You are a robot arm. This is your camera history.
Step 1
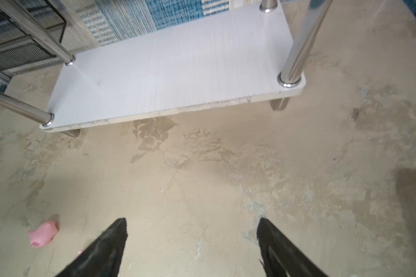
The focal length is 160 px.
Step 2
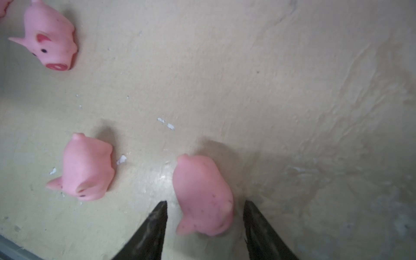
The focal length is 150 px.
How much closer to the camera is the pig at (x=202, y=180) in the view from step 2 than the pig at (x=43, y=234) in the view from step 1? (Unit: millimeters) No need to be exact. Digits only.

209

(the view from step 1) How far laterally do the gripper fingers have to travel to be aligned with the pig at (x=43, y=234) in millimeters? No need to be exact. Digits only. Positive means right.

-270

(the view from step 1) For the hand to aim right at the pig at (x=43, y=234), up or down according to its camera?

down

